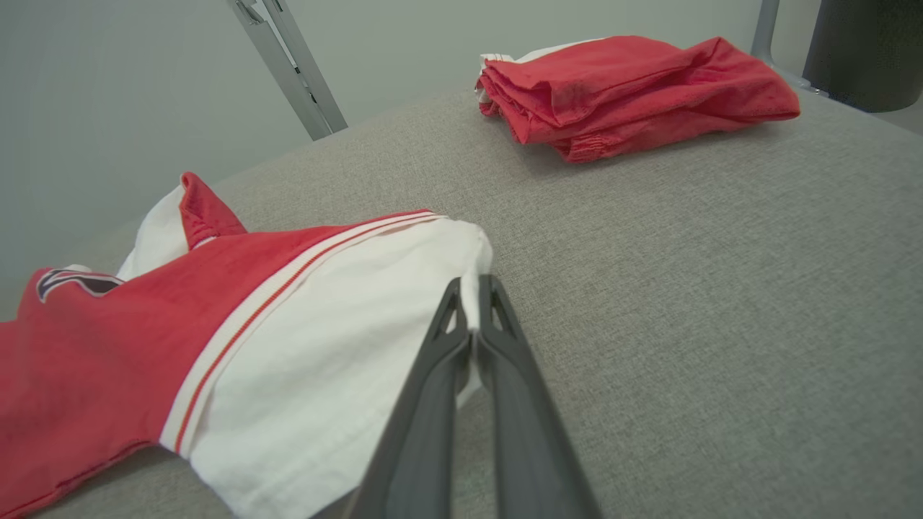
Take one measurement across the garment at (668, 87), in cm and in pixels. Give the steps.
Actual size ≈ 15.8 cm
Edge pixels: (499, 115), (773, 71)
Size in the image = √((773 − 499)² + (115 − 71)²) = 278 px
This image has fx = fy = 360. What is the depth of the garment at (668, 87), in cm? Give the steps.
Distance = focal length × actual size / size in the image = 360 × 15.8 / 278 = 20.5 cm
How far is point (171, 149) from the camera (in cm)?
62.3
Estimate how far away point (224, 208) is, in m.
0.21
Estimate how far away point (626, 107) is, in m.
0.20
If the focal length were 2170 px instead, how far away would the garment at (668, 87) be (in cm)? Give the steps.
Distance = focal length × actual size / size in the image = 2170 × 15.8 / 278 = 123.3 cm
